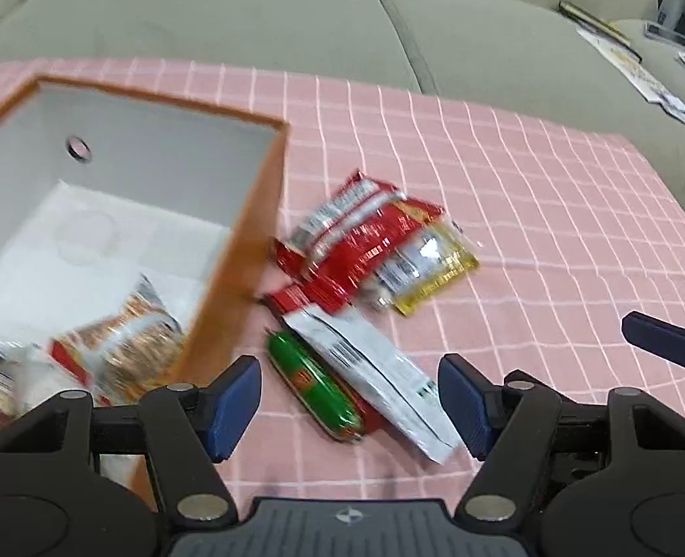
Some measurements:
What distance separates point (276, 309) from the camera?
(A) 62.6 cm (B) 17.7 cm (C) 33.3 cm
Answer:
(C)
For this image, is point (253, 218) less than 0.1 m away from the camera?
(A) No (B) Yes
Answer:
(A)
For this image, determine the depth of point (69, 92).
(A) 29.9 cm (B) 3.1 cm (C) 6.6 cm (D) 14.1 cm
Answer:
(A)
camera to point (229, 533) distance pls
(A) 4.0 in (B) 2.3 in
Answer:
(B)
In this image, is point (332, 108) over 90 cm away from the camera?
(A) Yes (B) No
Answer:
(B)
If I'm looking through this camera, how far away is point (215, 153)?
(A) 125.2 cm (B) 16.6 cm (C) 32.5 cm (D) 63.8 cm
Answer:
(C)
